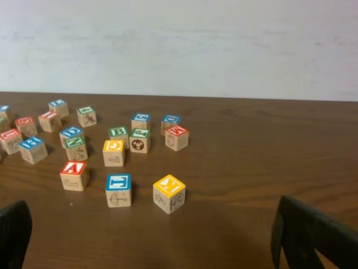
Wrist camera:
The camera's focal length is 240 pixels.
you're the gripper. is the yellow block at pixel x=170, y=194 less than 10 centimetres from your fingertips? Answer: No
